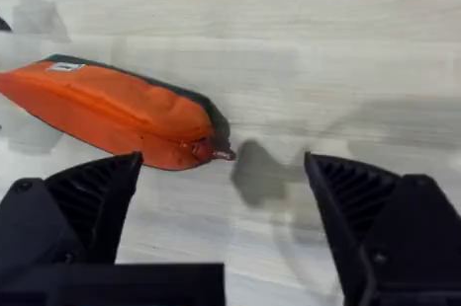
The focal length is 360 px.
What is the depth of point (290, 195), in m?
0.35
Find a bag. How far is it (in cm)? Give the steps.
Position in the image: (120, 110)
Endpoints: (4, 73), (228, 147)
Apparent size = √((228 − 4)² + (147 − 73)²) = 236 px
Physical size ≈ 22.0 cm
Distance from the camera = focal length × physical size ÷ apparent size = 360 × 22.0 ÷ 236 = 33.6 cm
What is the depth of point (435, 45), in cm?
31.2
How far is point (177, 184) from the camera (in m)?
0.39
